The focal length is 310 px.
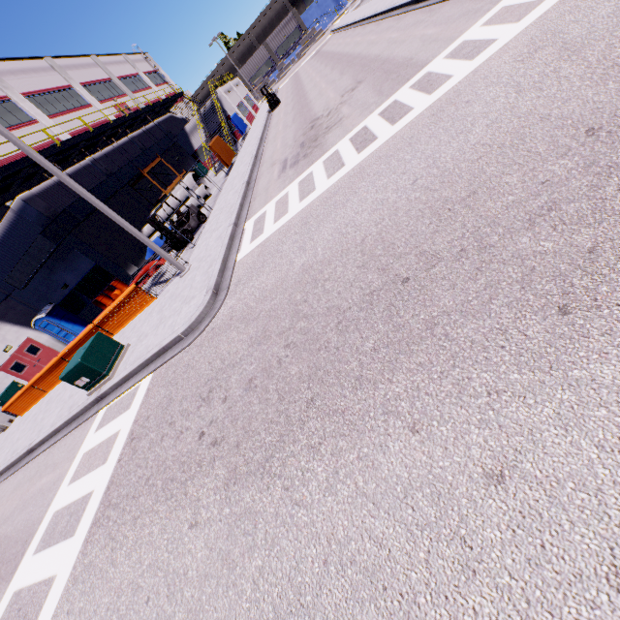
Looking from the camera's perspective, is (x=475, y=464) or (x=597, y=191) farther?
(x=597, y=191)

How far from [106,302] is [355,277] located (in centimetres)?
2248

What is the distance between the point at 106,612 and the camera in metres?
4.23

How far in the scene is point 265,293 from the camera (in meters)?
7.01

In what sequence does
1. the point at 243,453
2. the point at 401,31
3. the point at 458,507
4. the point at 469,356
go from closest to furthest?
the point at 458,507
the point at 469,356
the point at 243,453
the point at 401,31

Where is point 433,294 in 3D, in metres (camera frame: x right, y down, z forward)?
(1.53, -0.20, 3.83)

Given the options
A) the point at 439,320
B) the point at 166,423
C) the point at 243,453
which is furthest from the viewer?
the point at 166,423

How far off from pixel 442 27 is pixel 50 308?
27.3 m

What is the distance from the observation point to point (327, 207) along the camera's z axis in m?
7.62

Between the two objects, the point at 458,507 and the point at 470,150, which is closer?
the point at 458,507

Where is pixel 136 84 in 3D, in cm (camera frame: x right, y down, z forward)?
(-2105, -2727, 3753)

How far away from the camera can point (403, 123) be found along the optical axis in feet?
25.2

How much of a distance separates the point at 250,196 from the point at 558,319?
528 inches

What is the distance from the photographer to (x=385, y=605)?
233 cm

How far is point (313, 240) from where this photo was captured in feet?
23.1

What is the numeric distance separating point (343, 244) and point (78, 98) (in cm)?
3465

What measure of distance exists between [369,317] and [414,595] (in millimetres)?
2860

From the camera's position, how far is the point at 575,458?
7.02ft

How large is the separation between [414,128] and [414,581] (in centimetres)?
800

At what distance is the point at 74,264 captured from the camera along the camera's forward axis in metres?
20.9

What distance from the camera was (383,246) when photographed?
5.12m

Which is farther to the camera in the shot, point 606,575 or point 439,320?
point 439,320

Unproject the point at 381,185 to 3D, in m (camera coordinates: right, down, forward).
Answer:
(1.49, -2.60, 6.48)
